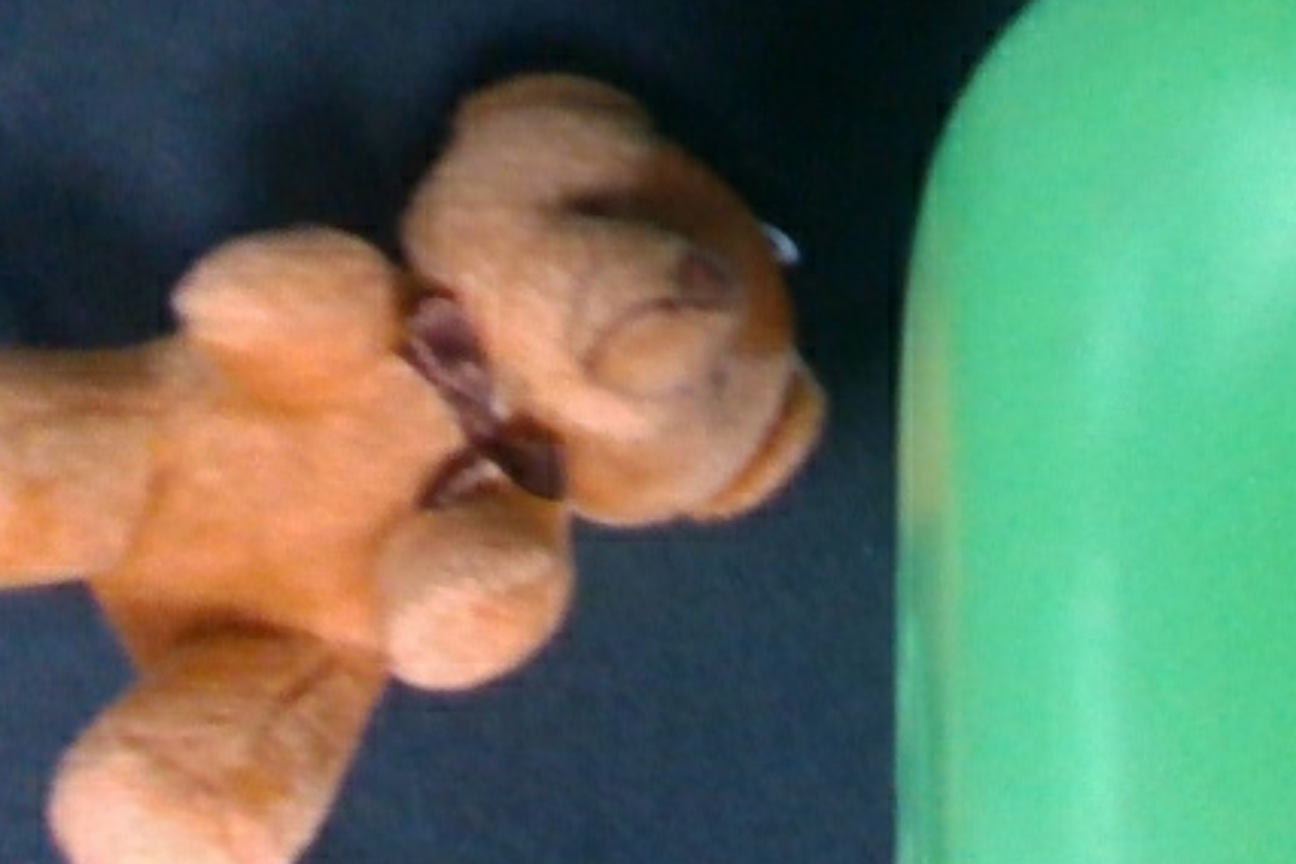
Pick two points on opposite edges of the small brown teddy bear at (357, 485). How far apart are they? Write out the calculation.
True span: about 10.0 cm
Endpoints: (108, 616), (780, 266)
Span in the image = sqrt((780 - 108)^2 + (616 - 266)^2) = 758 px
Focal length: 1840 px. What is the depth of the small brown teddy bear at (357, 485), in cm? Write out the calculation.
Distance = focal length * true span / span in the image = 1840 * 10.0 / 758 = 24.3 cm
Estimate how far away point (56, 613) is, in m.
0.283
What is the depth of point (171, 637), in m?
0.244
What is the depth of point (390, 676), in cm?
28.2
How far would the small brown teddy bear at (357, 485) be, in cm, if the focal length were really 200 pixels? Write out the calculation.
Distance = focal length * true span / span in the image = 200 * 10.0 / 758 = 2.6 cm
